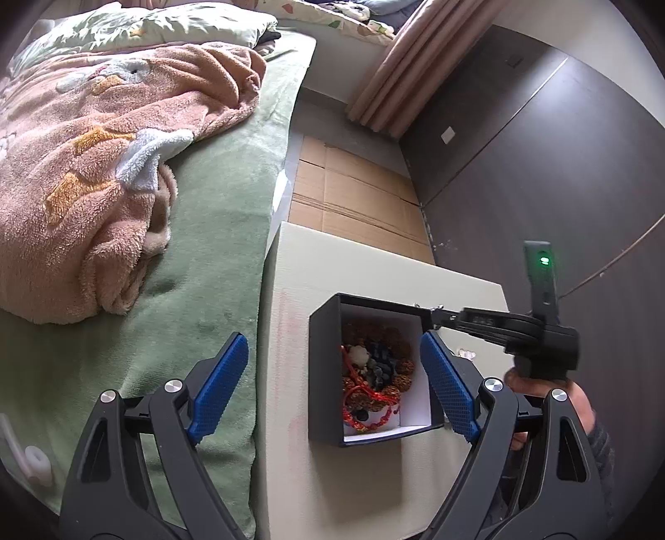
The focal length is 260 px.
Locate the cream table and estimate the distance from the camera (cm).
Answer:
(316, 273), 27.1 cm

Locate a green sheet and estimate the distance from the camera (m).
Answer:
(199, 249), 0.227 m

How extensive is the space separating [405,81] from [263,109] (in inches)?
48.83

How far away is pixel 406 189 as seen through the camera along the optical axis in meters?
1.369

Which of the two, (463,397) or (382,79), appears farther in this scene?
(382,79)

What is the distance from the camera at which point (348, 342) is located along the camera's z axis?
8.48 inches

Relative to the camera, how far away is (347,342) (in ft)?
0.705

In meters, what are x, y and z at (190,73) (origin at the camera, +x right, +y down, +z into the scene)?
(-0.213, -0.290, 0.256)

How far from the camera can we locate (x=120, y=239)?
15.1cm

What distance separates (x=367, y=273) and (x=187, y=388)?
0.831 feet

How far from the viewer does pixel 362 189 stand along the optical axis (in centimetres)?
117.6

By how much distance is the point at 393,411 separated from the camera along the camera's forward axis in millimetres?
219

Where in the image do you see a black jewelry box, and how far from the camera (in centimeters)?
(323,370), 18.7 centimeters

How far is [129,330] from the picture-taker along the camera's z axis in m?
0.159

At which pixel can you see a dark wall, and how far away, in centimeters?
(541, 167), 65.7 centimeters

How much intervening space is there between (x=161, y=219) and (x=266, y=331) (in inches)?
5.84

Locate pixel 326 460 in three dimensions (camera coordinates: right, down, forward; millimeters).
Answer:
(-5, 170, 176)

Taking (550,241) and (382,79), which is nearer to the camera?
(550,241)

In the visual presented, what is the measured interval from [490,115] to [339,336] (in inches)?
51.53

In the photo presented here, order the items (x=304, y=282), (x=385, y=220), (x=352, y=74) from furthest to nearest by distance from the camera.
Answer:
(x=352, y=74), (x=385, y=220), (x=304, y=282)

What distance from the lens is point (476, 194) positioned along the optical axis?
0.970 m
